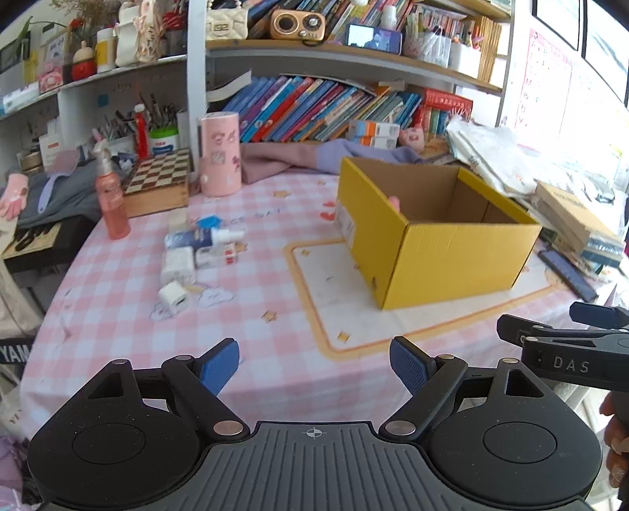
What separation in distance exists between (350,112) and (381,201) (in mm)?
581

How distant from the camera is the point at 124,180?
0.511 m

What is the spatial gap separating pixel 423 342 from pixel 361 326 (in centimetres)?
7.3

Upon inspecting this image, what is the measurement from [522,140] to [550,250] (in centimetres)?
112.1

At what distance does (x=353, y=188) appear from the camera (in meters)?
0.395

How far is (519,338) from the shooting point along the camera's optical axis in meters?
0.160

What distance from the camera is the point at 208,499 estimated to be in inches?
1.50

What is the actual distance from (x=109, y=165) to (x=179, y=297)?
0.870ft

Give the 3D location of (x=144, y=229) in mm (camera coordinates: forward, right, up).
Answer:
(446, -300, 72)

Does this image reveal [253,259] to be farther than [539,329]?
Yes

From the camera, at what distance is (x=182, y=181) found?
490 mm

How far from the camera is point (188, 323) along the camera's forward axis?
301mm

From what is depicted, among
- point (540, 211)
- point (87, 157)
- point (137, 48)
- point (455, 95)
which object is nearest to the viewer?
point (137, 48)

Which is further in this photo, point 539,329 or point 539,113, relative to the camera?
point 539,113

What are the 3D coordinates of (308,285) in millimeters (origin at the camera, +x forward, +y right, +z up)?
(367, -9, -18)

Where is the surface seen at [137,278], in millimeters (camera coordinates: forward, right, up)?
(348, -243, -10)

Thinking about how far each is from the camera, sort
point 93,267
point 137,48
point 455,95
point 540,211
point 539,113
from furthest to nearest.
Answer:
1. point 539,113
2. point 455,95
3. point 540,211
4. point 137,48
5. point 93,267

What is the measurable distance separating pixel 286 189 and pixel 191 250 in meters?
0.290

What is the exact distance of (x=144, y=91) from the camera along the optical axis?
689 mm

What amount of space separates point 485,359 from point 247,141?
748 mm

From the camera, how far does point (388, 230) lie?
303mm

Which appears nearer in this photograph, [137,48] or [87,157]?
[137,48]

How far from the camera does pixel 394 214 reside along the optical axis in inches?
11.32
